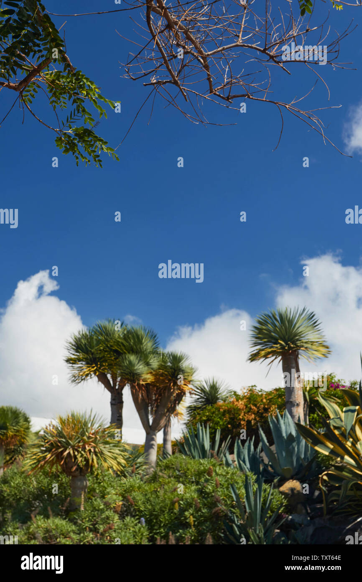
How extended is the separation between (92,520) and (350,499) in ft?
11.4

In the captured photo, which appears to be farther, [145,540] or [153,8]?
[145,540]

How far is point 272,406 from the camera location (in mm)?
13383

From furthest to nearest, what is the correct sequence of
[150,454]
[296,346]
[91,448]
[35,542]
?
1. [150,454]
2. [296,346]
3. [91,448]
4. [35,542]

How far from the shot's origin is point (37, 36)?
3467 millimetres

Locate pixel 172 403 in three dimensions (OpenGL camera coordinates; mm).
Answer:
(-297, -4101, -15094)

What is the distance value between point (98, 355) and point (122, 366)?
7.14 ft

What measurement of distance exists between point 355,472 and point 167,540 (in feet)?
8.59

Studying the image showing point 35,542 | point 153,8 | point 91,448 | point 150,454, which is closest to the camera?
point 153,8

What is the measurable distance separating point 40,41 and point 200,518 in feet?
18.9

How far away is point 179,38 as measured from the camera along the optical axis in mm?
3959

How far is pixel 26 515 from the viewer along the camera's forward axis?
6.46m

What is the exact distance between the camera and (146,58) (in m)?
4.12

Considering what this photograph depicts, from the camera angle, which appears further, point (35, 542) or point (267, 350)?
point (267, 350)

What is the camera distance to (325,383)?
474 inches

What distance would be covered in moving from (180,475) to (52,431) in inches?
89.8

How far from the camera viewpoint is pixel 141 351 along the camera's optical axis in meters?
15.9

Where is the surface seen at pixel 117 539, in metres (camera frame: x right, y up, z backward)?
(-0.78, -3.05, -5.10)

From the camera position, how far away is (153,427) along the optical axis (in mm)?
14430

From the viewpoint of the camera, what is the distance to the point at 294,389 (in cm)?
1008

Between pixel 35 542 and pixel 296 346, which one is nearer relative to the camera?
pixel 35 542

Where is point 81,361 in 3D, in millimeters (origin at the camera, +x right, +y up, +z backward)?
(-3979, -2811, -16547)
